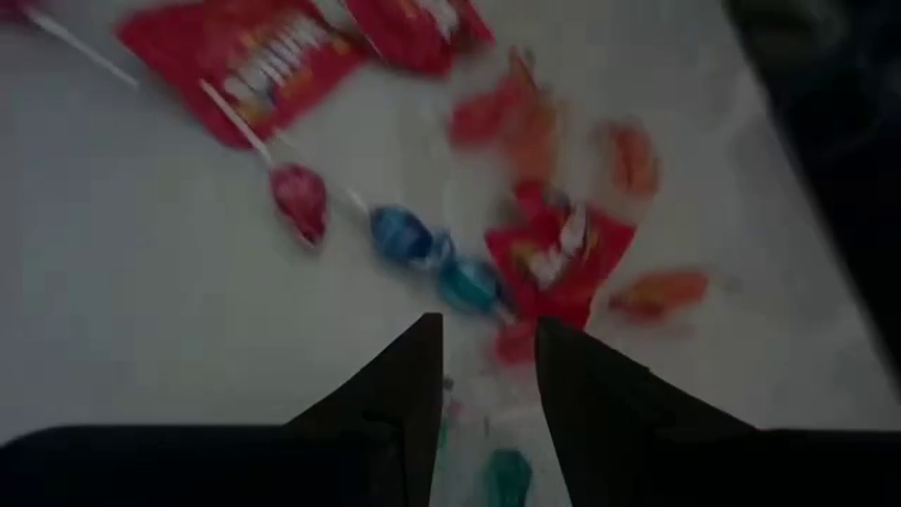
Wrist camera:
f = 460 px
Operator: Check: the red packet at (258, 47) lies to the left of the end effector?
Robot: Yes
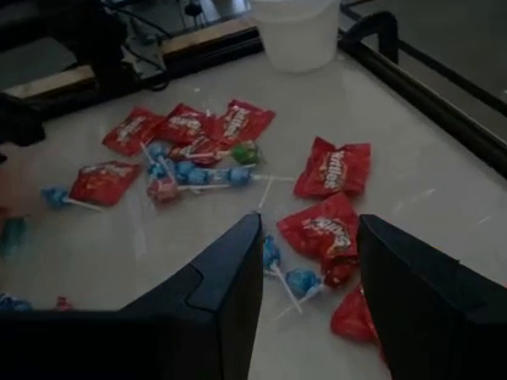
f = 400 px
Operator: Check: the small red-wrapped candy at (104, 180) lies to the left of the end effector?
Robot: Yes
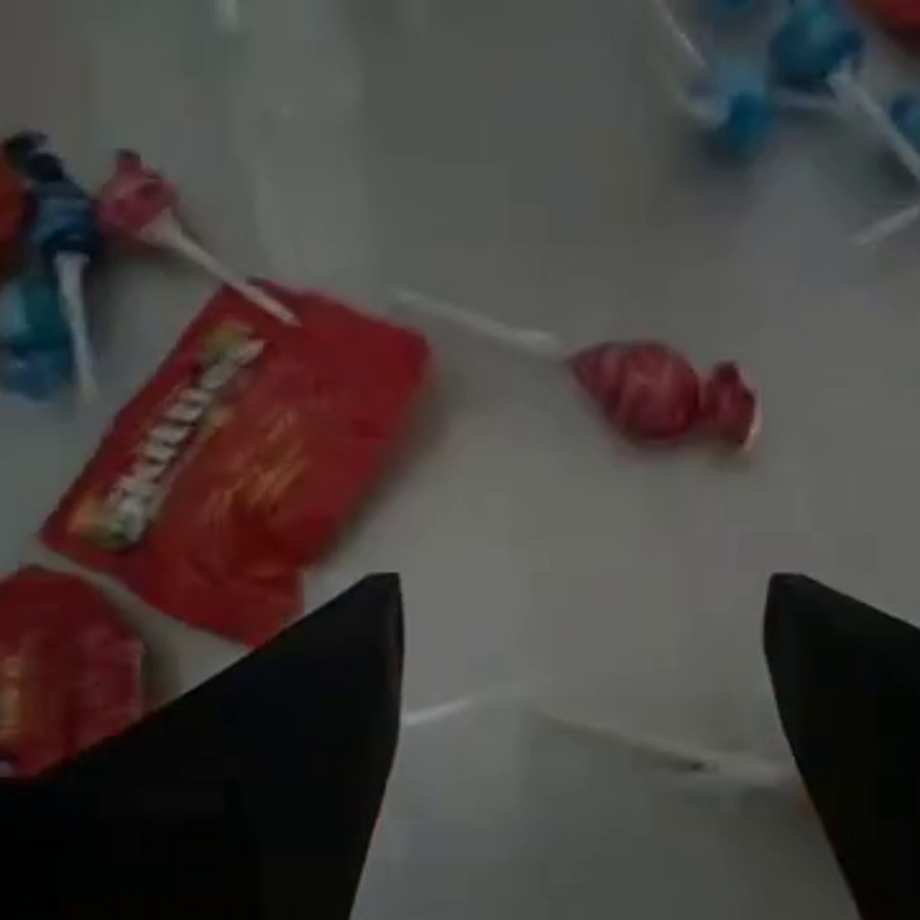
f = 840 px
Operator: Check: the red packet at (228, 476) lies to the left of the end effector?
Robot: Yes
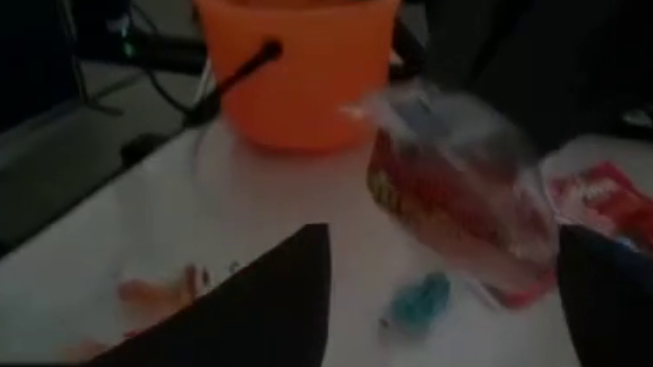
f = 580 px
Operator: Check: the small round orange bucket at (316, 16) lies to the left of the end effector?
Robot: Yes
